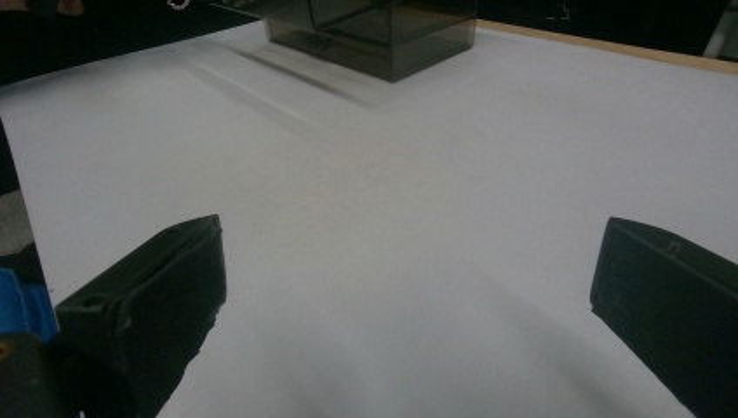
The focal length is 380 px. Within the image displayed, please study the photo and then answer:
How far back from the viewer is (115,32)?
0.524 metres

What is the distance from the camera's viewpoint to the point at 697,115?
0.909 ft

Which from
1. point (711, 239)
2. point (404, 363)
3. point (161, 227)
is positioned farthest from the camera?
point (161, 227)

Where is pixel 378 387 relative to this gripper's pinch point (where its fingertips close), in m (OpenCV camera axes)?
(-0.005, 0.062, 0.032)

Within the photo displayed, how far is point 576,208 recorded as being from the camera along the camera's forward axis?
21.2 cm

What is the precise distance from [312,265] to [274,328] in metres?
0.038

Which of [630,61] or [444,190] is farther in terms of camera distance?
[630,61]

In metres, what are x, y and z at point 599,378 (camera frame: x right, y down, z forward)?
(0.086, 0.064, 0.140)

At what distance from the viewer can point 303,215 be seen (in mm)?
226

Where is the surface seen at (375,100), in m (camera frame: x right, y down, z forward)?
(0.006, -0.096, 0.336)

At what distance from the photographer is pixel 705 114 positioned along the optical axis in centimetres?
27.7

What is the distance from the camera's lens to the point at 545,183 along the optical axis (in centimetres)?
23.0

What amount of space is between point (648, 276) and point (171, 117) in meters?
0.372

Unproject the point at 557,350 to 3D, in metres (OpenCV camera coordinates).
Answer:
(0.075, 0.057, 0.150)

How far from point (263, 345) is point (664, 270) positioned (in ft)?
0.473

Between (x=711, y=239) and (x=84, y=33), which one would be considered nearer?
(x=711, y=239)

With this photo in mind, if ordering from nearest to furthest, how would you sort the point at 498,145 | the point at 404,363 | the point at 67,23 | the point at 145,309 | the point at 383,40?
the point at 145,309 → the point at 404,363 → the point at 498,145 → the point at 383,40 → the point at 67,23

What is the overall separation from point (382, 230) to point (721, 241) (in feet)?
0.554

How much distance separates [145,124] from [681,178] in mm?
408

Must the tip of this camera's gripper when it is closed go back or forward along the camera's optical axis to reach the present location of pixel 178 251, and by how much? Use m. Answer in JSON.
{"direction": "back", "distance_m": 0.041}

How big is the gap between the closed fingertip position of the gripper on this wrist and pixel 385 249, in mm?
88

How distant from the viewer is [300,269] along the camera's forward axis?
0.637 ft

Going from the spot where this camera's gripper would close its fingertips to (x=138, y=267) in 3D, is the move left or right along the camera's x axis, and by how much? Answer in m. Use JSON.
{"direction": "left", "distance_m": 0.049}

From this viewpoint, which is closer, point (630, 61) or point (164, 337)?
point (164, 337)

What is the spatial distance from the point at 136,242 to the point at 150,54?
1.284 ft

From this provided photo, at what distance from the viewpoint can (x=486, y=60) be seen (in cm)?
38.7

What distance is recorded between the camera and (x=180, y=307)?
0.071m
